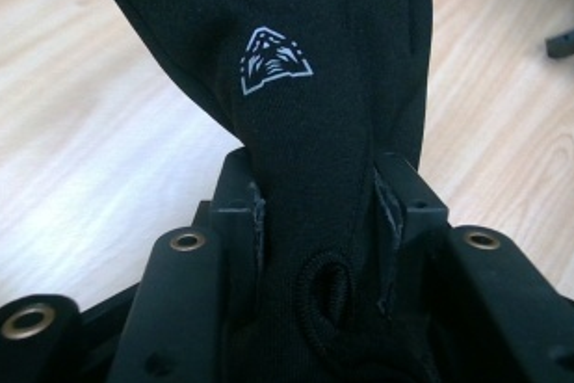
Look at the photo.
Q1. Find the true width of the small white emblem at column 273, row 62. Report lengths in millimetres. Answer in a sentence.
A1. The span of the small white emblem at column 273, row 62 from edge to edge is 14 mm.

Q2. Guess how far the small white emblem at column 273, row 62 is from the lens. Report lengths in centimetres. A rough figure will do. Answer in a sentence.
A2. Relative to the camera, the small white emblem at column 273, row 62 sits at a depth of 9 cm.

